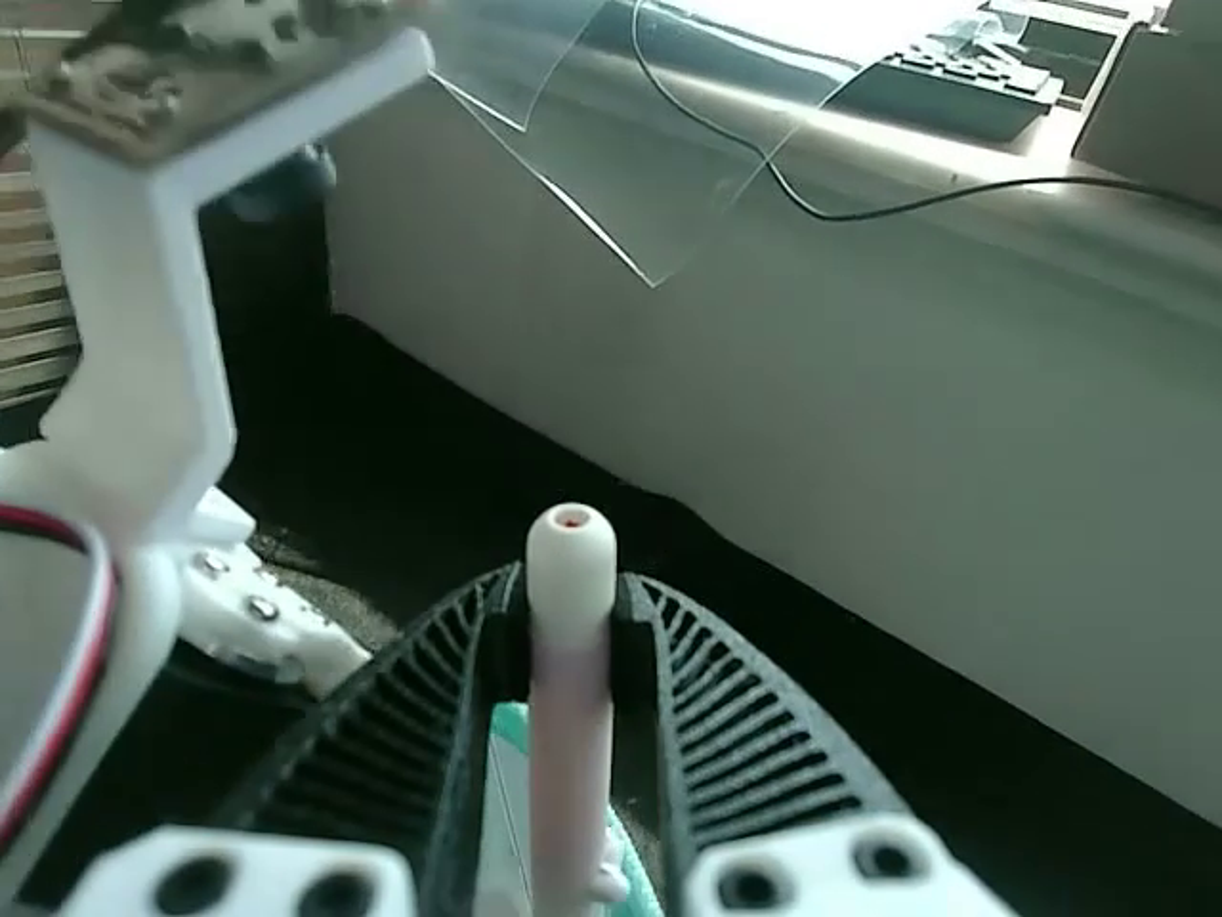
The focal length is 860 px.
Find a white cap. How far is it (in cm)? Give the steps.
Position in the image: (569, 543)
Edges: (570, 505), (570, 646)
Apparent size = 646 - 505 = 141 px
Actual size ~ 2.0 cm
Distance from the camera = focal length * actual size / apparent size = 860 * 2.0 / 141 = 12.2 cm
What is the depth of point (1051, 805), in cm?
42.7
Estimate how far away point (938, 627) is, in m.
0.45
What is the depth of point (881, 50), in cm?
39.7
